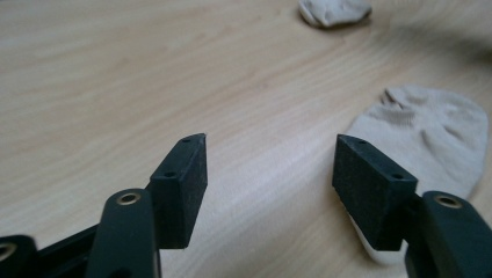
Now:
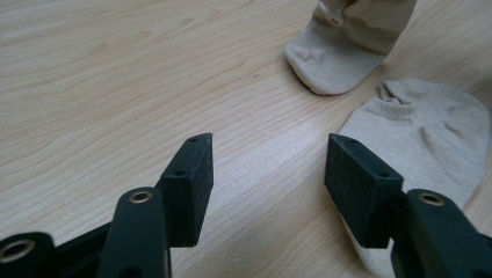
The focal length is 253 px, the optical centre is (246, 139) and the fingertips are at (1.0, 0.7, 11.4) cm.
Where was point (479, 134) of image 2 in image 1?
[478, 136]
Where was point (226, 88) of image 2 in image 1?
[239, 97]
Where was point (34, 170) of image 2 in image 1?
[67, 171]
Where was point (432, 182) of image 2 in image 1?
[433, 180]
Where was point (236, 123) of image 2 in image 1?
[248, 128]
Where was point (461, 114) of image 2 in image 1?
[460, 117]
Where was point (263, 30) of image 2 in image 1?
[272, 43]
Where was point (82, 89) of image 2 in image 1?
[108, 100]
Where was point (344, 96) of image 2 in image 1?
[348, 103]
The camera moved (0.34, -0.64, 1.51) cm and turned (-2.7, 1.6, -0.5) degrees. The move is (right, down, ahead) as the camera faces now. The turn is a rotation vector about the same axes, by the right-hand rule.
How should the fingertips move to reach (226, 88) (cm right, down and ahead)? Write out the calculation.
Same point in image 1: (239, 97)
Lens distortion: small
Corrected for the turn = (239, 97) rotated by (2.7, -1.6, 0.5) degrees = (232, 84)
Disparity in x = 232 - 226 = 6 px, too small to triangulate
Depth ≈ 20.8 cm
Right of the camera = (x - centre x) × depth / focal length = (226 - 246) × 20.8 / 253 = -1.6 cm
Down from the camera = (y - centre y) × depth / focal length = (88 - 139) × 20.8 / 253 = -4.2 cm
From the fingertips = (right, down, depth) - fingertips = (-1.6, -4.2, 20.8) - (1.0, 0.7, 11.4) = (-2.6, -4.9, 9.4) cm
Between the fingers? no
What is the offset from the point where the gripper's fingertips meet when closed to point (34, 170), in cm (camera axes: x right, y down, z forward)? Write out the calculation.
Same point in image 1: (67, 171)
Lens distortion: small
Corrected for the turn = (67, 171) rotated by (2.7, -1.6, 0.5) degrees = (57, 158)
Disparity in x = 57 - 34 = 23 px
Pixels from centre = 57 - 246 = -189 px
Depth = (focal length × move right - pixels from centre × move ahead) / disparity = (253 × 0.34 - (-189) × 1.51) / 23 = (86.02 - (-285.39)) / 23 = 371.41 / 23 = 16.1 cm
Right of the camera ≈ -13.7 cm
Down from the camera ≈ 2.0 cm
From the fingertips = (right, down, depth) - fingertips = (-13.7, 2.0, 16.1) - (1.0, 0.7, 11.4) = (-14.7, 1.3, 4.7) cm
Between the fingers? no
